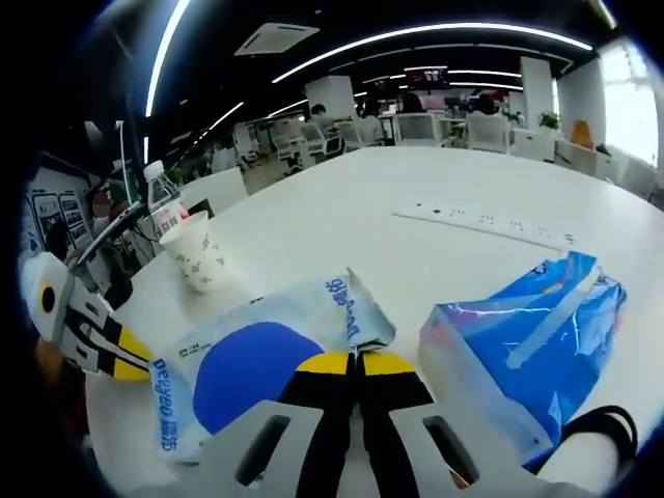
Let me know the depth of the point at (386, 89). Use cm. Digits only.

288.0

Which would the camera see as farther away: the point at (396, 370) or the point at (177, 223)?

point at (177, 223)

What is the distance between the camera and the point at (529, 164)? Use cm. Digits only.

46.7

